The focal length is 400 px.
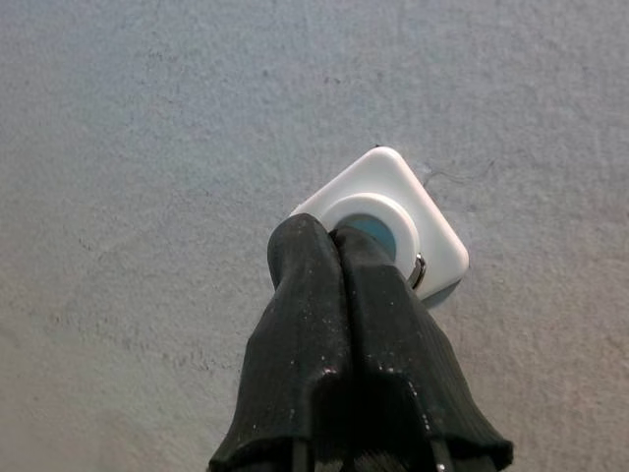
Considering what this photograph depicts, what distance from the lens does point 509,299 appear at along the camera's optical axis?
110mm

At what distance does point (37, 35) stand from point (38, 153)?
5.3 cm

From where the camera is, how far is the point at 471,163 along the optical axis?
107mm

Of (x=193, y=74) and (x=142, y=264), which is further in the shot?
(x=142, y=264)

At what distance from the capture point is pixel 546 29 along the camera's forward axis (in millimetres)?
95

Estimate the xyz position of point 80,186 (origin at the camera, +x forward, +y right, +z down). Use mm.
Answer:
(183, -108, -21)

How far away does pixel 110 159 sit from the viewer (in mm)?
171

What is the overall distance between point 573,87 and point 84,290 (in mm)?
214

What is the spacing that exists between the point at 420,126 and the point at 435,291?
47 millimetres

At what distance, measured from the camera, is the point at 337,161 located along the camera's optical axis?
12.4 cm

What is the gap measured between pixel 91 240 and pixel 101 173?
0.112 feet

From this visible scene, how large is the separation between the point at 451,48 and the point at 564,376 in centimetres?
9.3

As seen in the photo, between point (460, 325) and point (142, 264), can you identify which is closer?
point (460, 325)

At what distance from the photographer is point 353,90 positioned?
0.118 metres

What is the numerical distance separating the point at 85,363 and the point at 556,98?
0.773ft

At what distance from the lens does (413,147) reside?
113 millimetres

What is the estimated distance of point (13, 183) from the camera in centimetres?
20.4

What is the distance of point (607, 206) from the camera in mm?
96

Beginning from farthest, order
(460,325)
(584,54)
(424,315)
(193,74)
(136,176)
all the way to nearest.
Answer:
(136,176) → (193,74) → (460,325) → (584,54) → (424,315)

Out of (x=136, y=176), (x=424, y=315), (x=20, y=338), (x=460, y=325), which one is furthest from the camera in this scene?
(x=20, y=338)

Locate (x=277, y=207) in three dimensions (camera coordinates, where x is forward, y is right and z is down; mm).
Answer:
(137, -13, -8)

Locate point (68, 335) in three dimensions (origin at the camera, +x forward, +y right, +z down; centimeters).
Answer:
(21.1, -13.1, 5.6)
